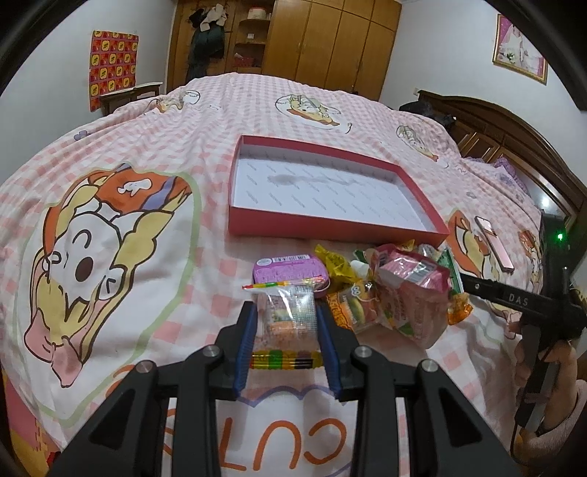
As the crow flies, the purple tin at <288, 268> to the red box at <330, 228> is sixty-four millimetres.
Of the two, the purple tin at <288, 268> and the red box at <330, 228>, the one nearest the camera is the purple tin.
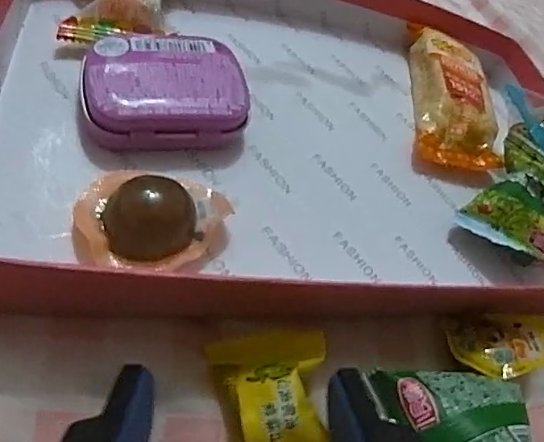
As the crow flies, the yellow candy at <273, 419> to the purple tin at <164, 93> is one hundred seven millimetres.
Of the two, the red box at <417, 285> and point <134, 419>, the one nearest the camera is point <134, 419>.
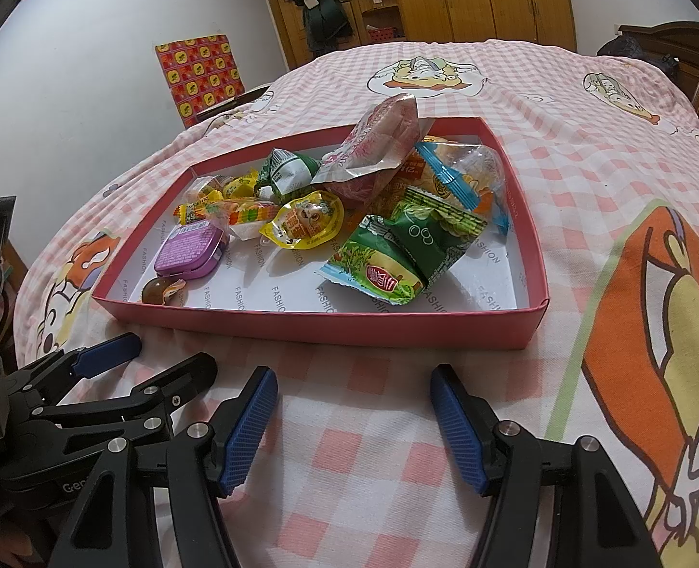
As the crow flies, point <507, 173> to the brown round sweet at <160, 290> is two hundred twenty-three millimetres.
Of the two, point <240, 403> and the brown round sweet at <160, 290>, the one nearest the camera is point <240, 403>.
